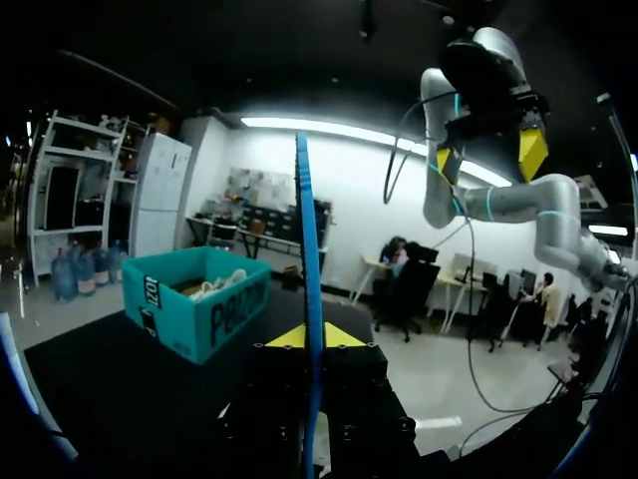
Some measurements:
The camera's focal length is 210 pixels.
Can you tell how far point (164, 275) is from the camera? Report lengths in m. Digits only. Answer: 0.52
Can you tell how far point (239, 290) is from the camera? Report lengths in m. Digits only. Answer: 0.49
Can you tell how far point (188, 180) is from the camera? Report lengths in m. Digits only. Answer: 2.87
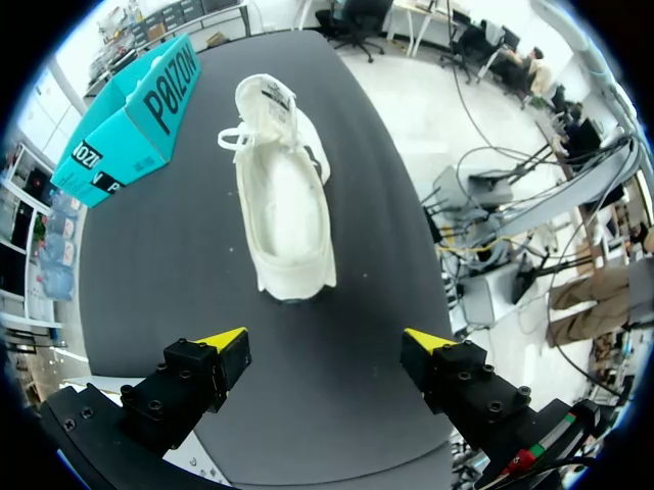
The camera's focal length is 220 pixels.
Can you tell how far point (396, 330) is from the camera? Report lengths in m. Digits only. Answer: 0.25
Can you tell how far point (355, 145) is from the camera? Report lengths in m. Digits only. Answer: 0.32
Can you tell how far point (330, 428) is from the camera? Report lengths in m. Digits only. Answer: 0.21
